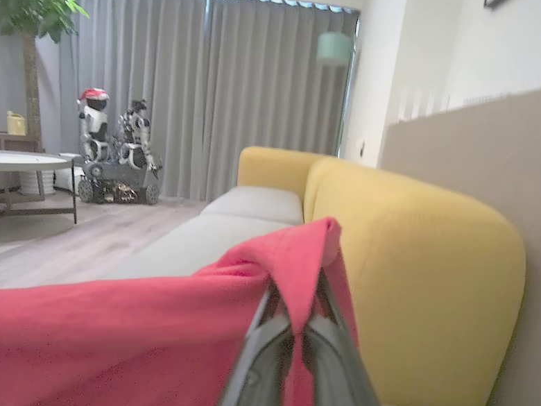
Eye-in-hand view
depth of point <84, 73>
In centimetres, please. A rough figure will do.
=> 384cm
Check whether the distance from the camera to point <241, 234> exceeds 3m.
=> No
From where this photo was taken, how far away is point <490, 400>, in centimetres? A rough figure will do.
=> 57cm
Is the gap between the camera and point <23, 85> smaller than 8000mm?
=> Yes
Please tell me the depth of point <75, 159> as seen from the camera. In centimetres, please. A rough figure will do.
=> 343cm
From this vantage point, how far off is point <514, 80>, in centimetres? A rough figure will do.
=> 114cm
